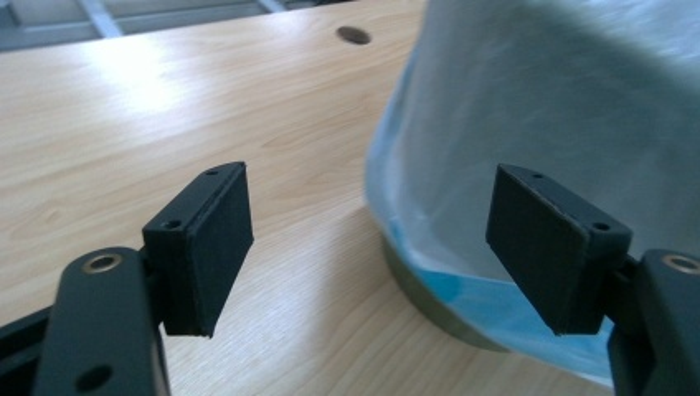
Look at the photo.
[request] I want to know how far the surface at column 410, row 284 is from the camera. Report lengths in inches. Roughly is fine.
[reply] The depth is 9 in.
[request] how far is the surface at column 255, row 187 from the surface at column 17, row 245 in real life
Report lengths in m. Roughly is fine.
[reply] It comes to 0.15 m.
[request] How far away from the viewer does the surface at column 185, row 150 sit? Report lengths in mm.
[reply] Maybe 294 mm.
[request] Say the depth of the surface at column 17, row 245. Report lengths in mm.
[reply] 218 mm, roughly.
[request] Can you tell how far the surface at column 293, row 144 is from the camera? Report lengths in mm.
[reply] It's about 326 mm away.
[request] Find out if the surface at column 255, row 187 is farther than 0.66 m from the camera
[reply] No
